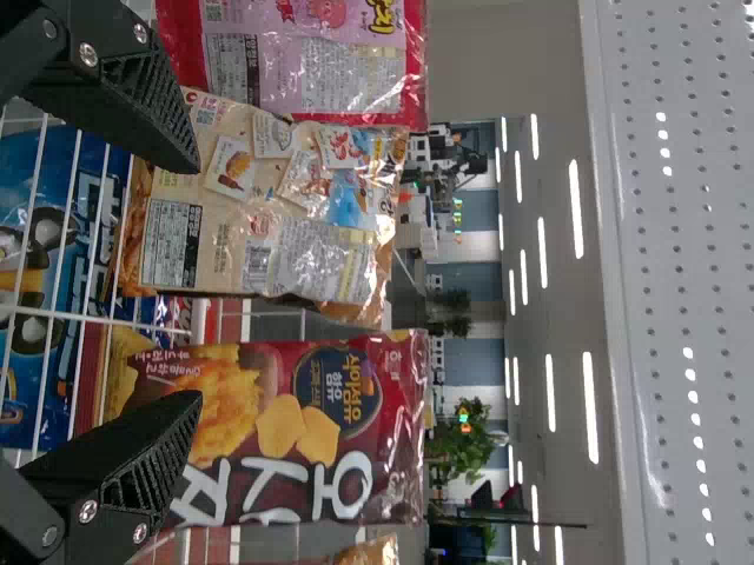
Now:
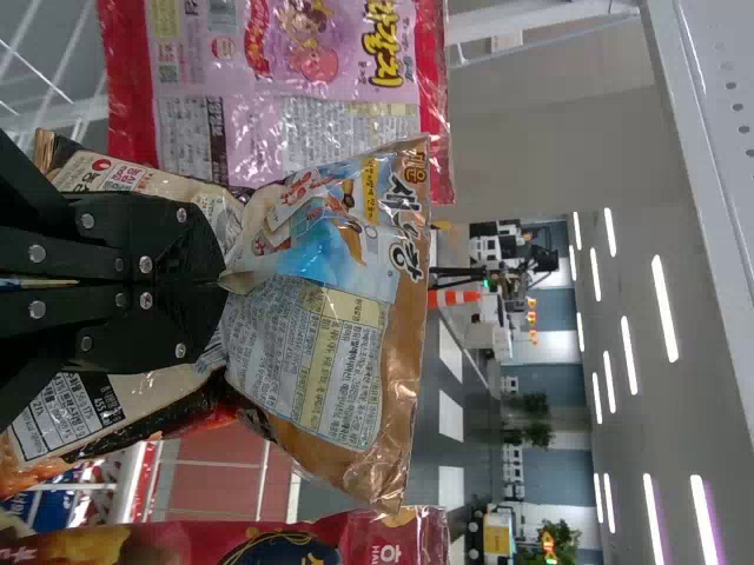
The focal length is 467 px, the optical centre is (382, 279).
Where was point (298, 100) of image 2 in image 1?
[314, 41]
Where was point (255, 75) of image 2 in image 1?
[282, 18]
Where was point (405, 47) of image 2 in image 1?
[397, 1]
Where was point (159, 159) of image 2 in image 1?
[209, 83]
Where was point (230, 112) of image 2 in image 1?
[262, 48]
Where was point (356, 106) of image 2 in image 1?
[358, 48]
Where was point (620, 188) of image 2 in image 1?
[546, 96]
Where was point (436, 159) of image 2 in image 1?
[416, 95]
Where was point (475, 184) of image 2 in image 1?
hidden
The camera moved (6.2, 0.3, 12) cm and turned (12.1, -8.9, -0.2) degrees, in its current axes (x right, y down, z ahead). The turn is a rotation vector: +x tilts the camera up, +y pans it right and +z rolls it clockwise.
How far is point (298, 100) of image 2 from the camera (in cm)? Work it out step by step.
Same point in image 1: (314, 41)
Lens distortion: small
With the camera's turn undone = (314, 41) rotated by (-12.1, 8.9, 0.2) degrees = (390, 156)
Shift in x = 390 - 298 = 92 px
Pixels from centre = 390 - 382 = 8 px
Depth = (focal length × move right - pixels from centre × move ahead) / shift = (467 × 6.2 - 8 × 12) / 92 = (2895.4 - 96) / 92 = 2799.4 / 92 = 30.4 cm
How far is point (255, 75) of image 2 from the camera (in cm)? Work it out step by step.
Same point in image 1: (282, 18)
Lens distortion: small
With the camera's turn undone = (282, 18) rotated by (-12.1, 8.9, 0.2) degrees = (362, 139)
Shift in x = 362 - 255 = 107 px
Pixels from centre = 362 - 382 = -20 px
Depth = (focal length × move right - pixels from centre × move ahead) / shift = (467 × 6.2 - (-20) × 12) / 107 = (2895.4 - (-240)) / 107 = 3135.4 / 107 = 29.3 cm
